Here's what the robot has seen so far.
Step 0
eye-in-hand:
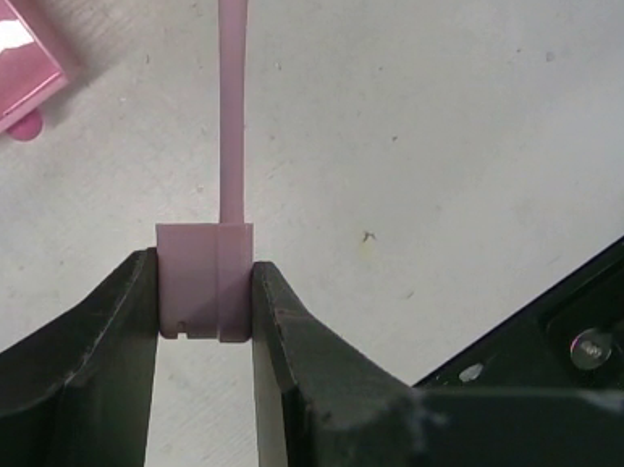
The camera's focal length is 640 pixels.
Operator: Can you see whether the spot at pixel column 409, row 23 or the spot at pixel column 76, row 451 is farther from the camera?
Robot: spot at pixel column 409, row 23
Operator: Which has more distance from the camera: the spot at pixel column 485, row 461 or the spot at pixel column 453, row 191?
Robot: spot at pixel column 453, row 191
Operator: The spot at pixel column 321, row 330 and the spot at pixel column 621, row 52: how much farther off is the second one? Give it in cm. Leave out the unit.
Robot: 29.6
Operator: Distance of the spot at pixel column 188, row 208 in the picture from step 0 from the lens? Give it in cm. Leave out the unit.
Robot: 36.2
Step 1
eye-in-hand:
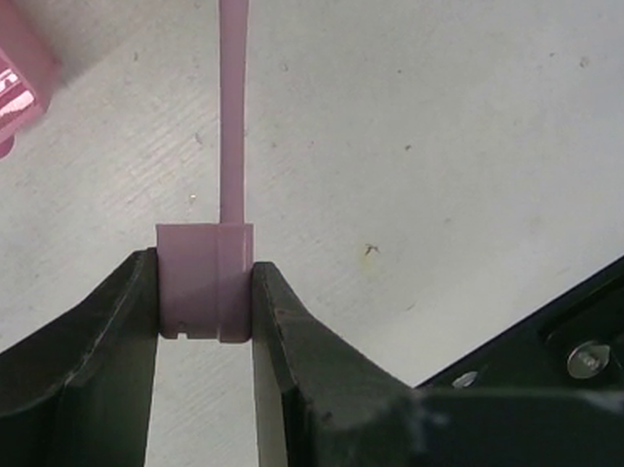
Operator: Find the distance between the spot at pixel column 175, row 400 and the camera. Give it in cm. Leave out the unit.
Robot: 37.7
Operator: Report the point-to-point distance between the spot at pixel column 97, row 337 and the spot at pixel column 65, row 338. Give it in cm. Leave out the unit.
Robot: 0.5
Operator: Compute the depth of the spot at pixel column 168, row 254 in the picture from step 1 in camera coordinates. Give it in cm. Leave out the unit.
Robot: 13.5
